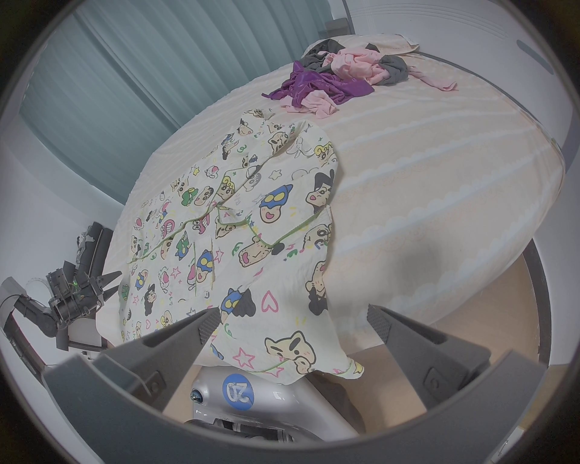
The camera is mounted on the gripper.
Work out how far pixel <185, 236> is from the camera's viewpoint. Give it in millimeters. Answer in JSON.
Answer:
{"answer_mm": 260}
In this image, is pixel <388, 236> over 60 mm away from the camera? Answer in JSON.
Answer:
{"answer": true}
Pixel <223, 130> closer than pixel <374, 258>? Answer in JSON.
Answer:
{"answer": false}
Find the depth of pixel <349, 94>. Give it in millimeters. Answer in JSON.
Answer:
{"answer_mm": 282}
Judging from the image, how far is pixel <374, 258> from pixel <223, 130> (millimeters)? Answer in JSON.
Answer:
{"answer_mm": 573}
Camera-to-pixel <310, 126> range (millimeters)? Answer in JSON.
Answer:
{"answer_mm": 232}
